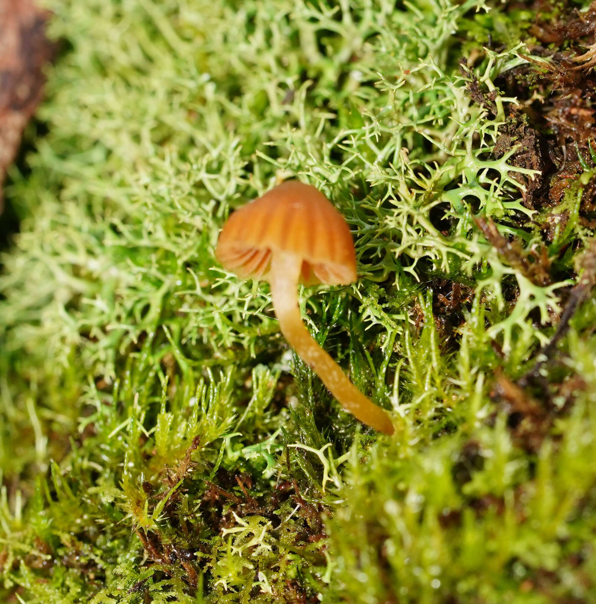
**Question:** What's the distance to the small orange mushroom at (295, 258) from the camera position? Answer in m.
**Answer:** approx. 0.065 m

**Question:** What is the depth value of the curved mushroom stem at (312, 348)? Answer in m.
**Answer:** approx. 0.066 m

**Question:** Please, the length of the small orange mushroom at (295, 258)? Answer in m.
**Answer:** approx. 0.021 m

